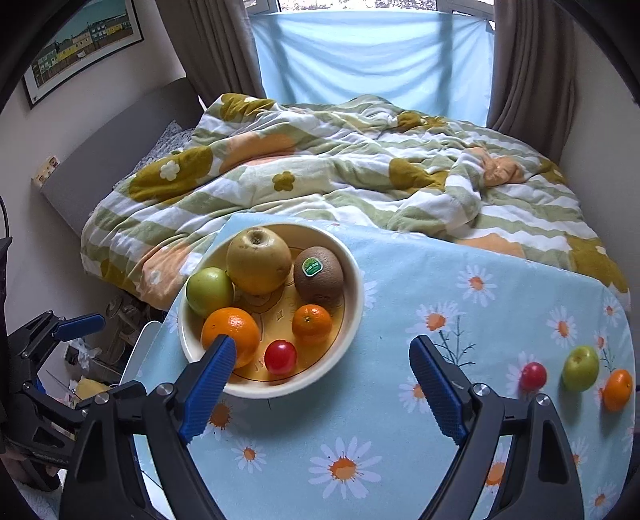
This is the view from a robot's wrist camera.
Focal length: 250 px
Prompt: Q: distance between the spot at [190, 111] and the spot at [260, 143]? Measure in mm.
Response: 896 mm

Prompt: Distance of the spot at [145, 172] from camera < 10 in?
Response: Nope

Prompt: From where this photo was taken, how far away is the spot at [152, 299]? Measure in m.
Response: 0.599 m

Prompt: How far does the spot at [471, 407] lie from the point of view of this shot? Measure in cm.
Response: 6.4 cm

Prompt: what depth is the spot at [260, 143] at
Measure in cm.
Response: 72.1 cm

